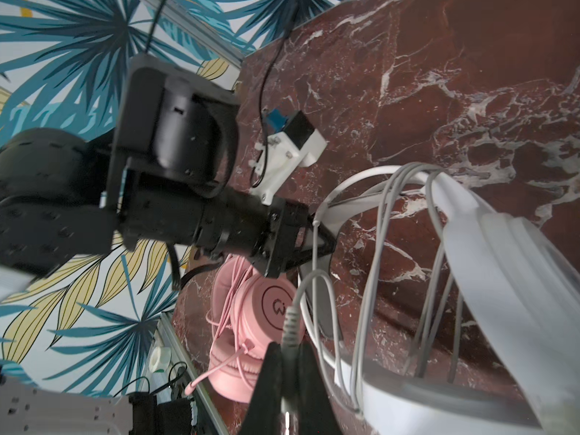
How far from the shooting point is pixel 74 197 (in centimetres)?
14.8

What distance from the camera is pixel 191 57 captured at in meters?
0.655

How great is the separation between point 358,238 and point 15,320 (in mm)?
735

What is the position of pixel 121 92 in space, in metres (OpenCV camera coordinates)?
(-0.396, -0.276, 0.571)

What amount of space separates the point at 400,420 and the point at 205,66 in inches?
31.42

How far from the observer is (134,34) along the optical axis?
56.9cm

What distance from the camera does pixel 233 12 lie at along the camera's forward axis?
560mm

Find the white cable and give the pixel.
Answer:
(371, 264)

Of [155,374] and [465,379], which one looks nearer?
[465,379]

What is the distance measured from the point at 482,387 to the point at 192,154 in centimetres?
27.9

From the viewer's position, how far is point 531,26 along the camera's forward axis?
224 mm

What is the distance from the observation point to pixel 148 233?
0.616 ft

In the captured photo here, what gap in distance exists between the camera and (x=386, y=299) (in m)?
0.271

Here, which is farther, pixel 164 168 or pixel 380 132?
pixel 380 132

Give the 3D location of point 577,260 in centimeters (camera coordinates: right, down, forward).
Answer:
(20.5, 2.9, 17.9)

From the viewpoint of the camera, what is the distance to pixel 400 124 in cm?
29.7

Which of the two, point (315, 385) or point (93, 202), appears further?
point (93, 202)

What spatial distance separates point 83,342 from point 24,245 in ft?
2.167
